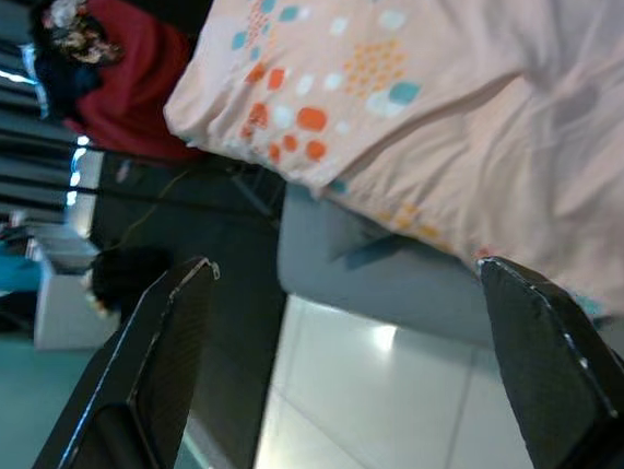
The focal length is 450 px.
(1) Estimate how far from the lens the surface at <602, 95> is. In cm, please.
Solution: 32.7 cm.
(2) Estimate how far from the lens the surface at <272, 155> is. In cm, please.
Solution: 52.4 cm.
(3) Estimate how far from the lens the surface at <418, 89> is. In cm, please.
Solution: 41.7 cm.
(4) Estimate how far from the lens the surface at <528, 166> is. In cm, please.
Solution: 36.4 cm.
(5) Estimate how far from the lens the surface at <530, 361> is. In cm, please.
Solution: 8.7 cm.
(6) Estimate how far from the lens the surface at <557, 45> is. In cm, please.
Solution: 33.9 cm.
